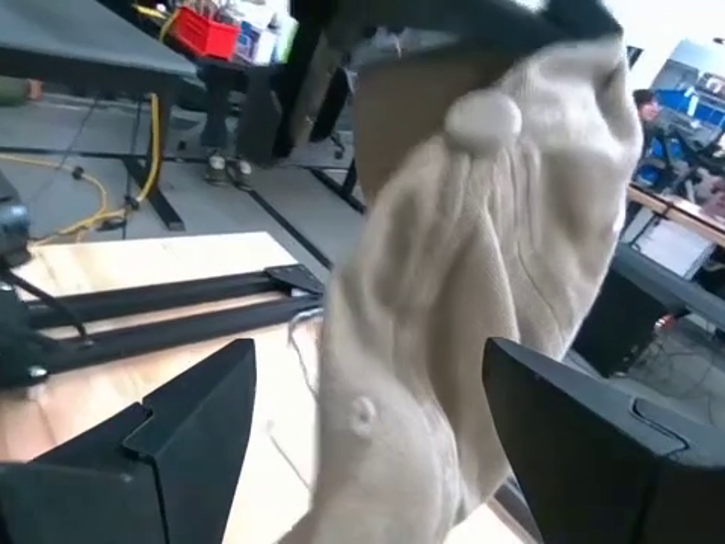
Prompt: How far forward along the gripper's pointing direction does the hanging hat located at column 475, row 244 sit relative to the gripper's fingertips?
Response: 3.4 centimetres

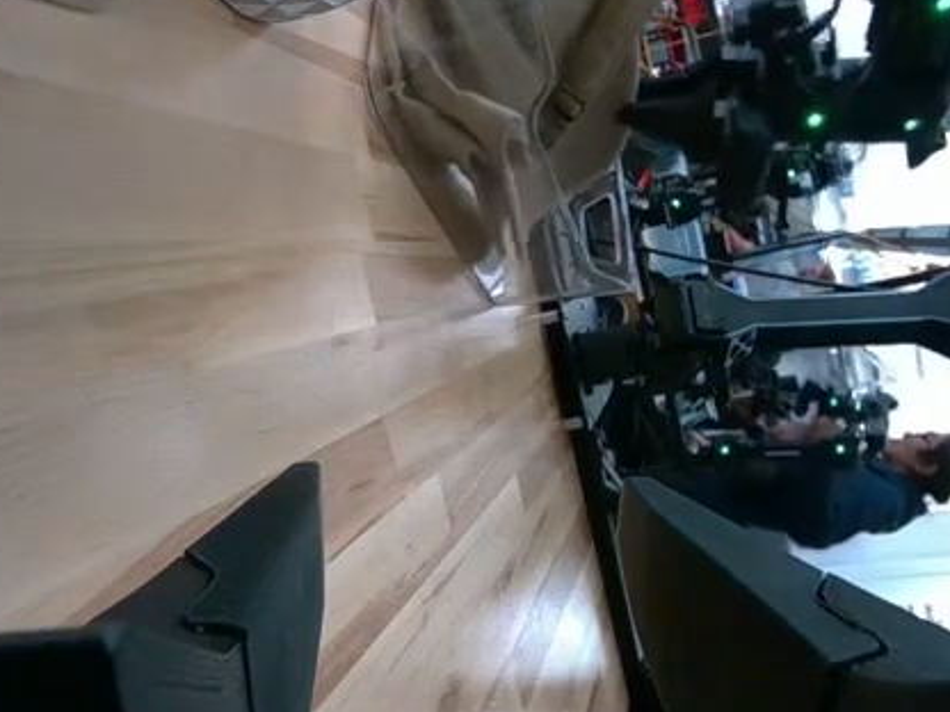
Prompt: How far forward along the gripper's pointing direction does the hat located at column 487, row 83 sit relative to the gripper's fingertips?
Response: 42.7 centimetres

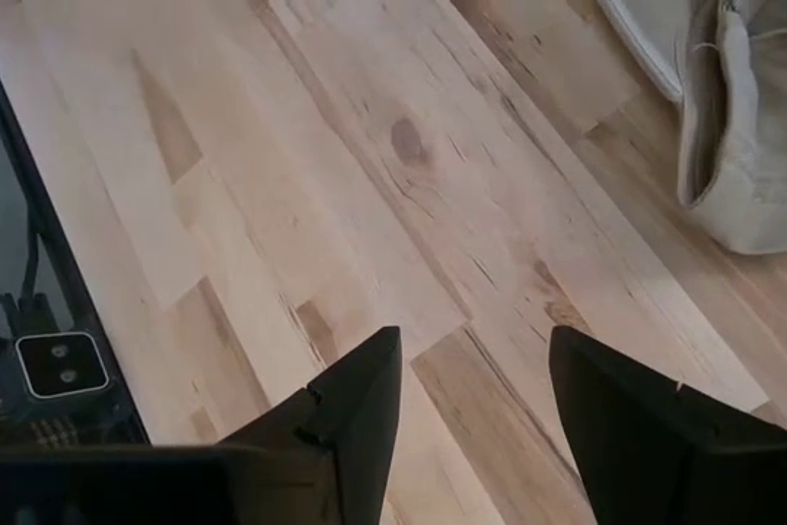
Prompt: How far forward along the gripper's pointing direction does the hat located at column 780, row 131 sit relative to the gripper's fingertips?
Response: 10.9 centimetres

